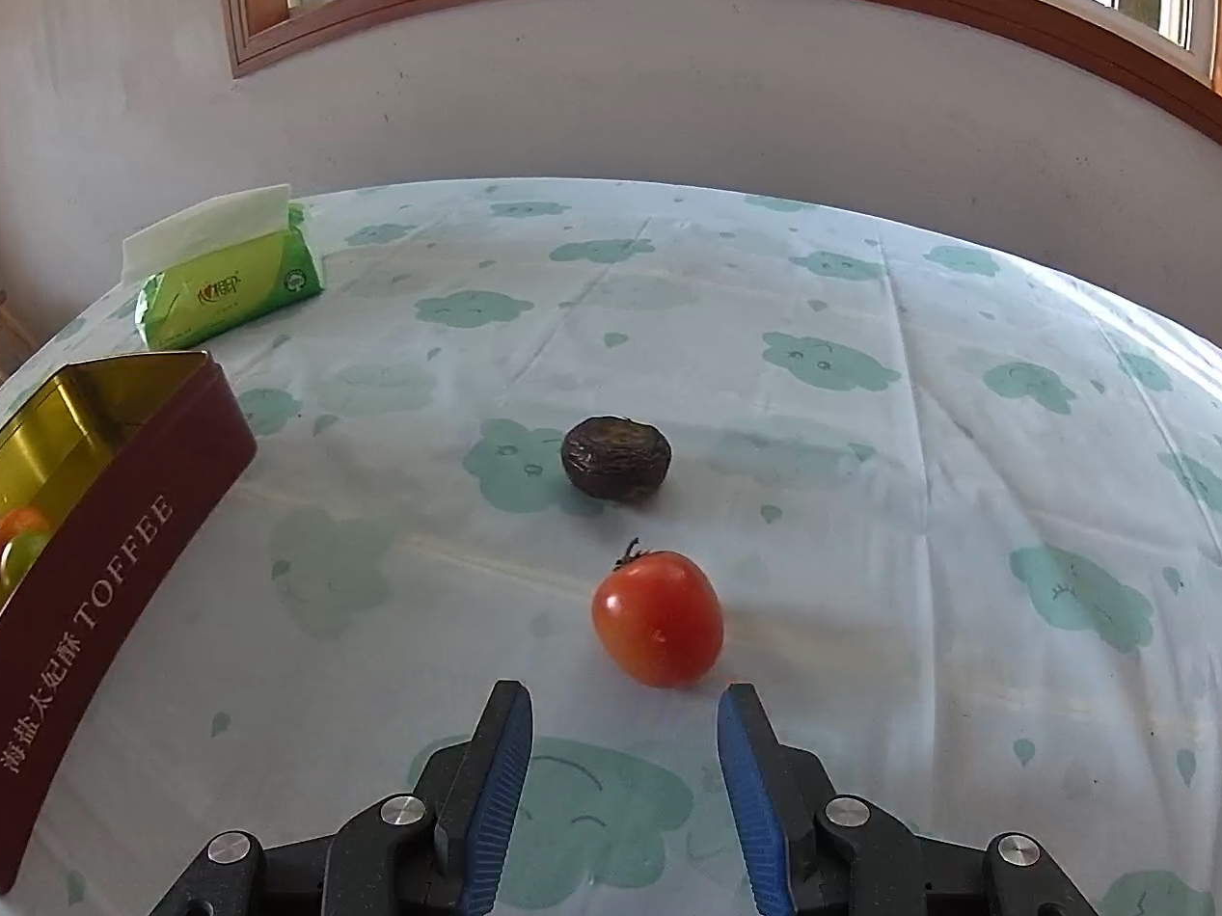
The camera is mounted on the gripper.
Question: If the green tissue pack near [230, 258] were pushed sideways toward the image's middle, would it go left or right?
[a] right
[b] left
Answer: a

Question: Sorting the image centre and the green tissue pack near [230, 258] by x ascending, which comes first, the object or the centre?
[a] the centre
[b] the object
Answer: b

